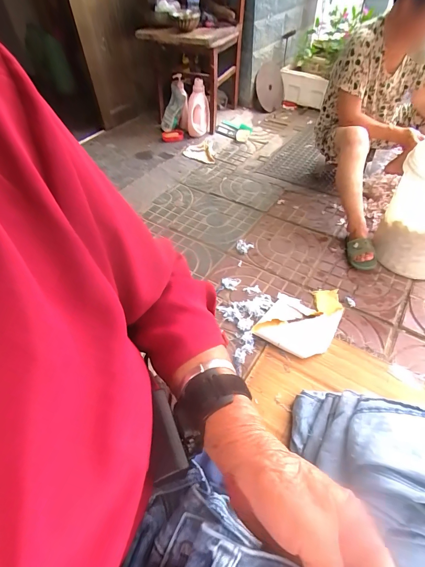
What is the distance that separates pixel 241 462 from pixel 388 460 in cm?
49.8

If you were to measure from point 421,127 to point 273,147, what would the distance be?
704 mm

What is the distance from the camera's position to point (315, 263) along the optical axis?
45.36 inches

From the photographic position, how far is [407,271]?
3.514ft

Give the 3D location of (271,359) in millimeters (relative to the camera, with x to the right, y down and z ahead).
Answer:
(173, 222, 906)

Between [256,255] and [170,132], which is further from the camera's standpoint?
[170,132]

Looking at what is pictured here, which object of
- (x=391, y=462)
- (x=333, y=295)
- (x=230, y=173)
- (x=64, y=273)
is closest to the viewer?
(x=64, y=273)

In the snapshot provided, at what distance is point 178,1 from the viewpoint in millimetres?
1269

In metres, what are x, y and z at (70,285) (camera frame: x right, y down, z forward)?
(-0.094, 0.002, 0.206)

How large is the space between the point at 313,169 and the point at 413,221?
586 millimetres

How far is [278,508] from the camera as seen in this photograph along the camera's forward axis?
19.6 cm

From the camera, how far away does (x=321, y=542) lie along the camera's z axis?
0.182 m

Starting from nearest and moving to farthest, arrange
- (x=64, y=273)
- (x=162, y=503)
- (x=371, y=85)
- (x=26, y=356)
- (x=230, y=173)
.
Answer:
(x=26, y=356) → (x=64, y=273) → (x=162, y=503) → (x=371, y=85) → (x=230, y=173)

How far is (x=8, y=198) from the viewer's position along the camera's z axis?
0.175 meters

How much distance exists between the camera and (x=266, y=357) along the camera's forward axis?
911 millimetres

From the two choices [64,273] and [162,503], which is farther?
[162,503]

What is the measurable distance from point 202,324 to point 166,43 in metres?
1.583

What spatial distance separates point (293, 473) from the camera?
0.684ft

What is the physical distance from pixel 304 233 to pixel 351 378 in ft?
2.036

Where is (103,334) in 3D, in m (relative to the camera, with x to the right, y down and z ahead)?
(-0.079, 0.037, 0.225)

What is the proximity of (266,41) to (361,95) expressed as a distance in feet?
2.296

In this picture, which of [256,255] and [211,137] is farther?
[211,137]

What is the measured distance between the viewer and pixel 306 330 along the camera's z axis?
940 millimetres
